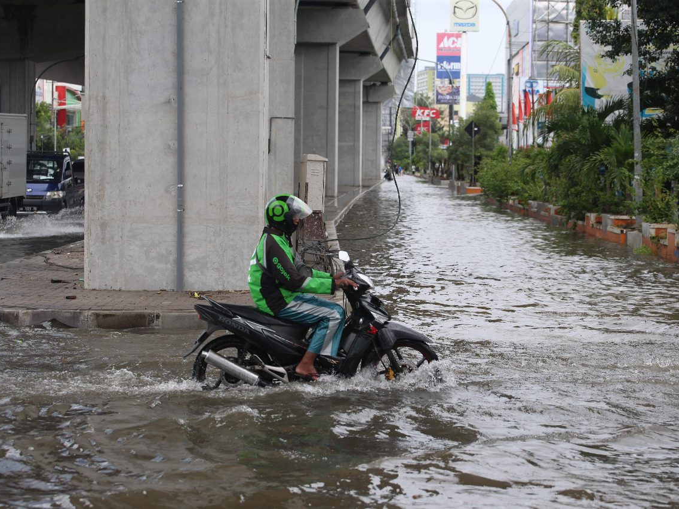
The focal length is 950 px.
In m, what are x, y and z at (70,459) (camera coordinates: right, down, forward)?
(-1.55, 1.18, 5.46)

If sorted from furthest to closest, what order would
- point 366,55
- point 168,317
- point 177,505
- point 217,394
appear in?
point 366,55 > point 168,317 > point 217,394 > point 177,505

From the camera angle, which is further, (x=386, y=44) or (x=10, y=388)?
(x=386, y=44)

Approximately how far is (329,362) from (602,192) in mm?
18008

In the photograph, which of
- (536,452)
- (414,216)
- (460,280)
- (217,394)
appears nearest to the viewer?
(536,452)

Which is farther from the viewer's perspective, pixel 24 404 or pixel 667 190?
pixel 667 190

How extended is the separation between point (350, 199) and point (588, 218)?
17645 millimetres

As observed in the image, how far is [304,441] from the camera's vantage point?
5.91 m

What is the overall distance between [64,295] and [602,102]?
19.4 m

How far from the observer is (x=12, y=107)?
37471 mm

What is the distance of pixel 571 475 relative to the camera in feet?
17.5

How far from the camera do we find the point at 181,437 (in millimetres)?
5956

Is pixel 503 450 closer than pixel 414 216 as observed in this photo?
Yes

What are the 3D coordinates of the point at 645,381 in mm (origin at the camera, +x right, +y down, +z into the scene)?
(2492, 1032, 7802)

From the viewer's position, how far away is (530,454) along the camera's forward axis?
18.7 ft

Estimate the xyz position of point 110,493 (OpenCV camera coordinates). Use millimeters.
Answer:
(-1179, 1231, 4907)

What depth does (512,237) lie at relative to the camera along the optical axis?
22.3 metres

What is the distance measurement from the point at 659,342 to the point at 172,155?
5.98 metres

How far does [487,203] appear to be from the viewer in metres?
40.4

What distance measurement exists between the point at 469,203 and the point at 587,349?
3133 centimetres

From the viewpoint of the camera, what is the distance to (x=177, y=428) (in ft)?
20.2

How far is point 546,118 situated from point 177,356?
31021 millimetres

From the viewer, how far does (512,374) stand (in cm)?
805
